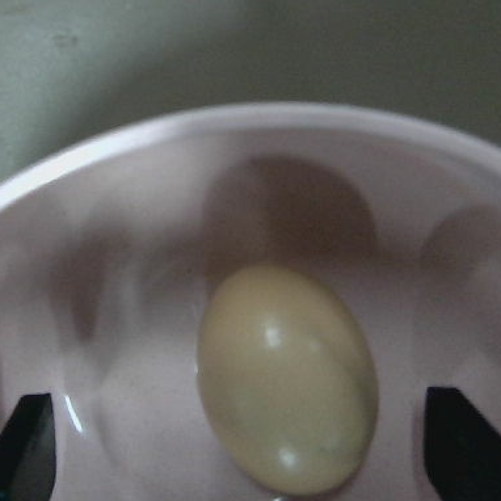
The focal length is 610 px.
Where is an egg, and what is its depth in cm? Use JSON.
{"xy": [286, 374], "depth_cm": 13.9}
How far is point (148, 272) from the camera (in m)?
0.160
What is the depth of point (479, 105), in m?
0.156
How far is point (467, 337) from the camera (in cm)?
16.4
